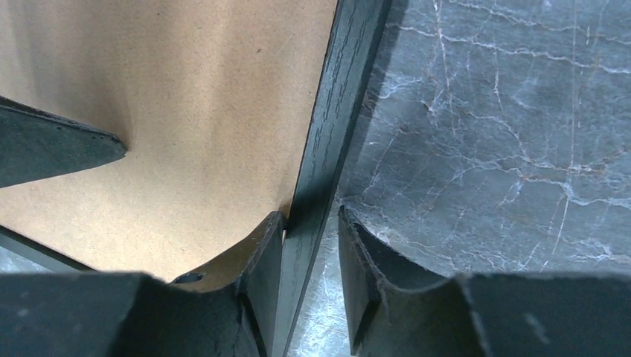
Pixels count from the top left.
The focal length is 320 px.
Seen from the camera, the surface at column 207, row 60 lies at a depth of 13.2cm.
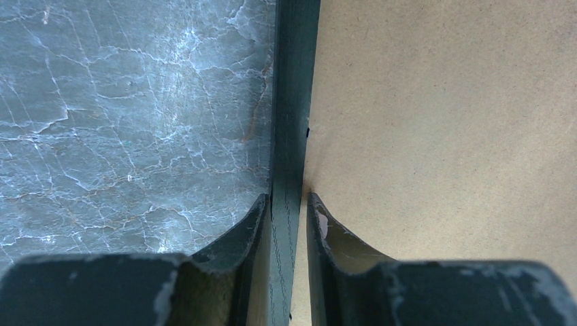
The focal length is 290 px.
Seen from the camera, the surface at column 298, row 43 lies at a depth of 11.9cm.
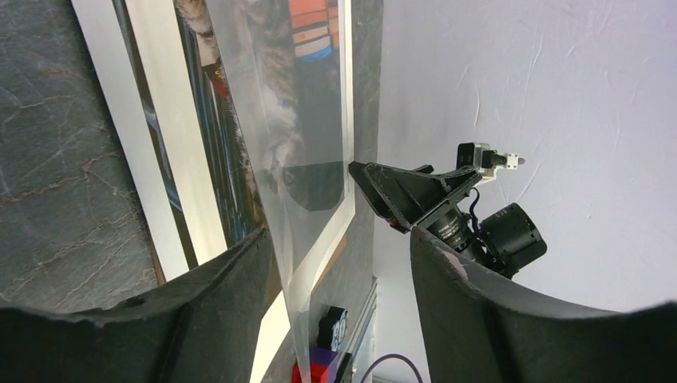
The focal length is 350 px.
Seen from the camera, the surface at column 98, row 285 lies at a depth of 14.1cm.
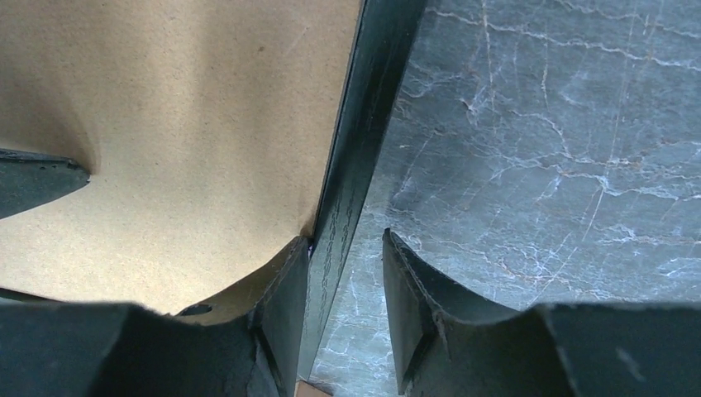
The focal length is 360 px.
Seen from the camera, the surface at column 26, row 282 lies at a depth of 19.8cm.
